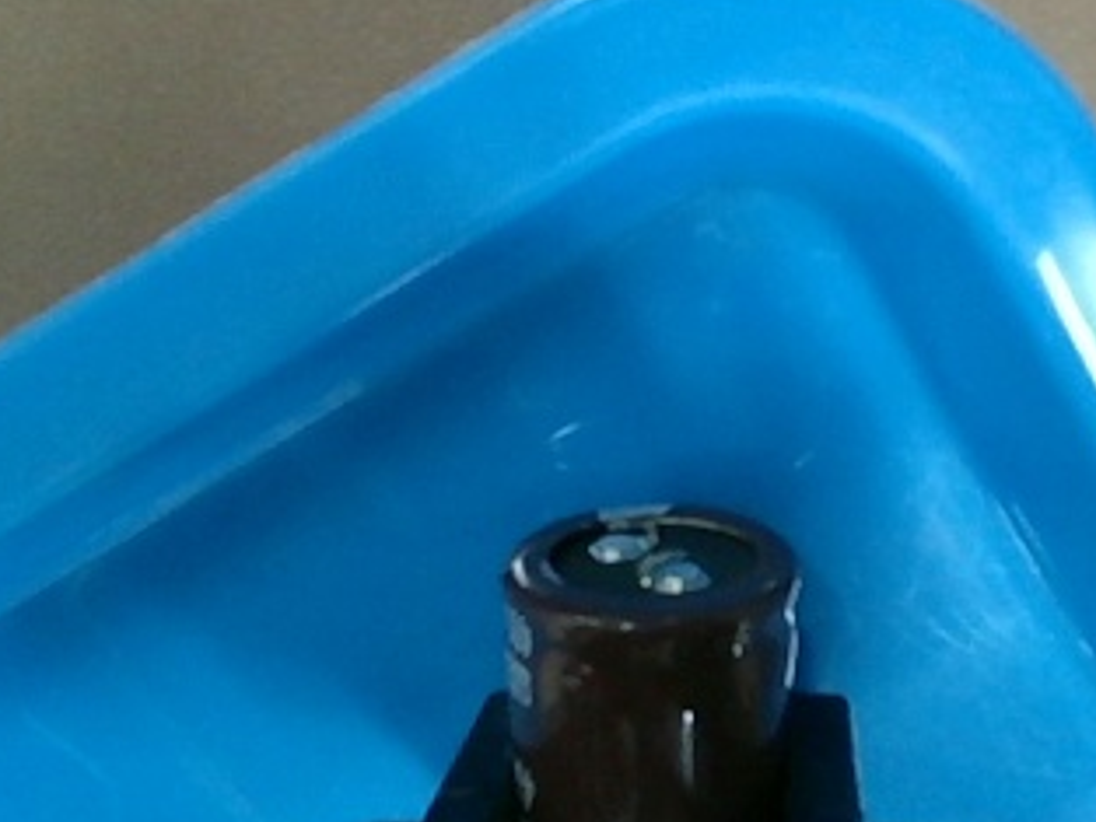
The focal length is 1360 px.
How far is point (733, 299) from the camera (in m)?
0.151
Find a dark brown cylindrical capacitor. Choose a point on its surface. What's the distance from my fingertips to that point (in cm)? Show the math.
Where the fingertips would meet: at (661, 821), depth: about 16.4 cm
Dark brown cylindrical capacitor: at (653, 634), depth: about 12.7 cm
Ahead = object depth - fingertip depth = 12.7 - 16.4 = -3.7 cm
Right of the fingertips: about 0.2 cm
Down from the fingertips: about -3.2 cm
Distance = sqrt(ahead^2 + right^2 + down^2) = sqrt((-3.7)^2 + 0.2^2 + (-3.2)^2) = 4.9 cm
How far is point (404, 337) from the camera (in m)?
0.149
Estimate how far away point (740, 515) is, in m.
0.156
